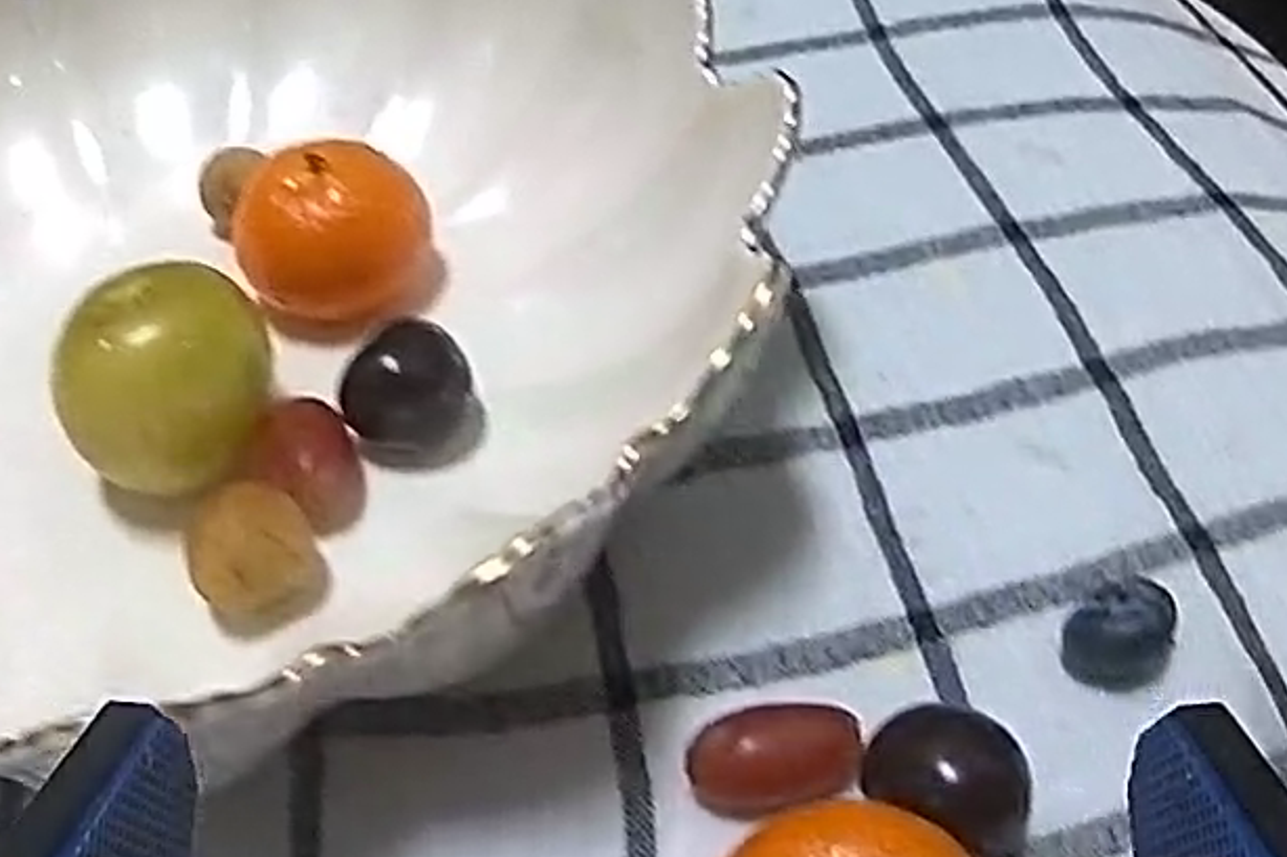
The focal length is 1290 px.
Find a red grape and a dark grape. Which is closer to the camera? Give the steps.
Red grape: at (774, 755), depth ≈ 20.5 cm
Dark grape: at (407, 388), depth ≈ 25.6 cm
Compare the depths: 20.5 < 25.6
Closer to the camera: red grape
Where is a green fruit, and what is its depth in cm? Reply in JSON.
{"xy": [160, 371], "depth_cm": 23.4}
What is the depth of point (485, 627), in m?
0.184
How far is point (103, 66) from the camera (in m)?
0.344
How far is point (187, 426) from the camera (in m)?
0.237
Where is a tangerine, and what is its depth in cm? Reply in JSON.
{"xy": [328, 231], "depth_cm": 27.9}
